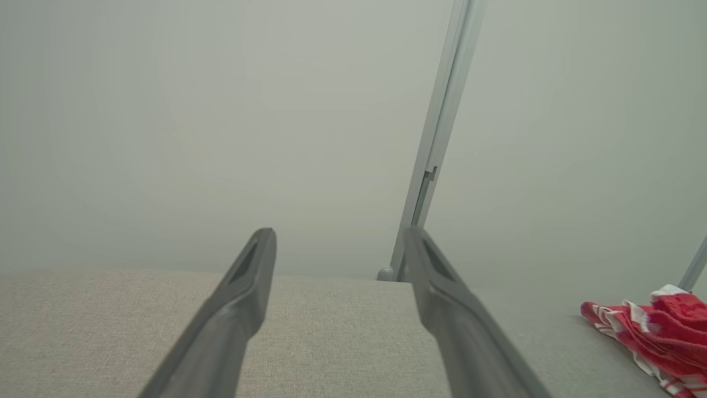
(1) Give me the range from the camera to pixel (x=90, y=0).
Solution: About 47.6 cm
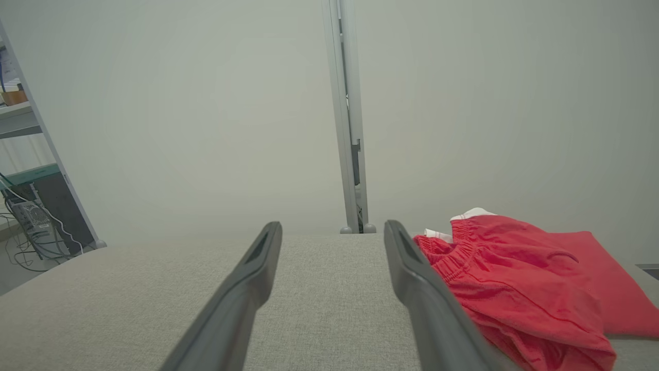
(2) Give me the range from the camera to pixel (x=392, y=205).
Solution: About 73.7 cm
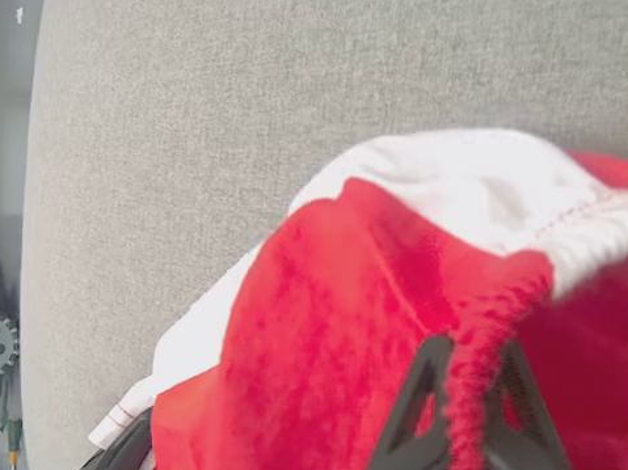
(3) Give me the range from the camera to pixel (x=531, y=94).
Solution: About 14.7 cm
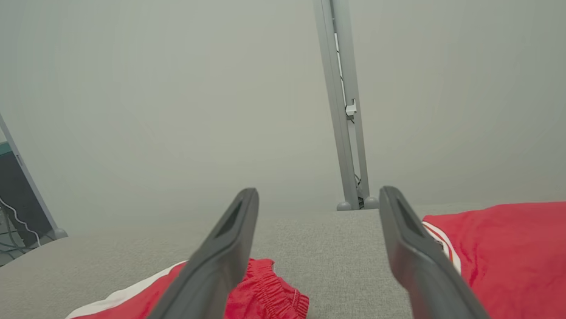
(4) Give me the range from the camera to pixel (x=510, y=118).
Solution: About 59.3 cm
